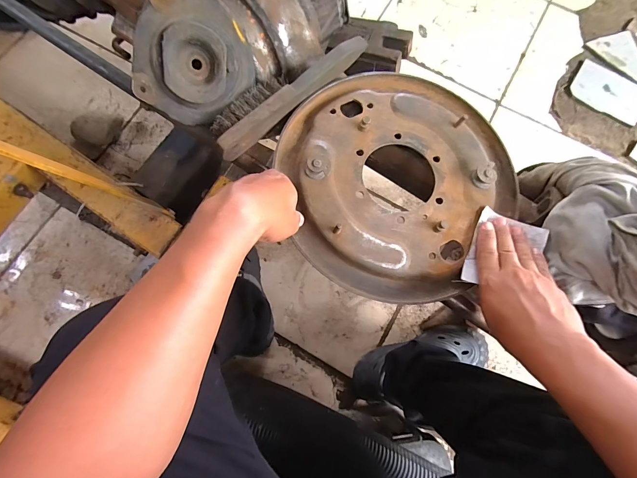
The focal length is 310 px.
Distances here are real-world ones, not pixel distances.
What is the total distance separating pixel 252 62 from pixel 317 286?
0.464 m

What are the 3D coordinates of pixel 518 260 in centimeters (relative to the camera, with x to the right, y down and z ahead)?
(22.0, 2.4, 35.0)

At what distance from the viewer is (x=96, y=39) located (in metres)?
0.855

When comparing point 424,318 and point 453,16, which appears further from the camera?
point 453,16

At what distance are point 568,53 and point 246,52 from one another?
968mm

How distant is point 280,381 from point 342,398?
0.445 feet

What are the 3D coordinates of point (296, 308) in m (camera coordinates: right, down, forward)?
(-0.049, 0.155, 0.696)

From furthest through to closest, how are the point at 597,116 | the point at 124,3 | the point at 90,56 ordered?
the point at 597,116 → the point at 124,3 → the point at 90,56

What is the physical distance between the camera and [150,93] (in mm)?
377

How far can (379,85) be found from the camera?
1.437 ft

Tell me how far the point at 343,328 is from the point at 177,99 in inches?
20.95

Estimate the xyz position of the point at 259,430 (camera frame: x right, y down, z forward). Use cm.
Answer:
(-8.4, 27.3, 44.1)

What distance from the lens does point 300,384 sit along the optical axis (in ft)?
2.168

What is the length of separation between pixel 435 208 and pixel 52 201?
83.4 cm

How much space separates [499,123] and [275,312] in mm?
748

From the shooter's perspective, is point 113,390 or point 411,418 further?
point 411,418

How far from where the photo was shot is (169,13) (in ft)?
1.127

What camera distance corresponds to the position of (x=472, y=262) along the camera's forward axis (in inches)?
14.56

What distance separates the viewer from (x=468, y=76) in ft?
2.835

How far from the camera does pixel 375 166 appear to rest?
18.06 inches

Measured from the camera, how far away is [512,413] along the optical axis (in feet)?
1.075

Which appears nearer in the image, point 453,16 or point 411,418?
point 411,418

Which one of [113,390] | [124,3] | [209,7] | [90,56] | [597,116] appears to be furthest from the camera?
[597,116]
